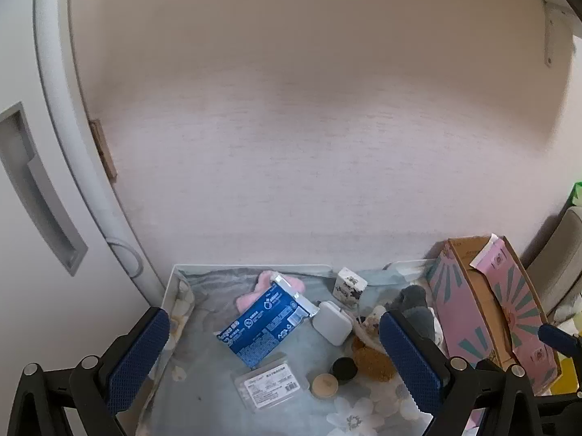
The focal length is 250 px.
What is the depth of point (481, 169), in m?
0.263
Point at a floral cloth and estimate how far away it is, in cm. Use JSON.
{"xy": [259, 433], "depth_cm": 29.0}
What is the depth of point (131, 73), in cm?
18.8
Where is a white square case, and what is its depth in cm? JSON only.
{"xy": [331, 328], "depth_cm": 37.6}
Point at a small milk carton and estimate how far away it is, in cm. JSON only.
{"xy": [350, 286], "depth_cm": 38.4}
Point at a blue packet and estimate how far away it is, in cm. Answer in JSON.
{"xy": [263, 330], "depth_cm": 34.6}
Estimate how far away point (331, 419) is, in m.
0.301
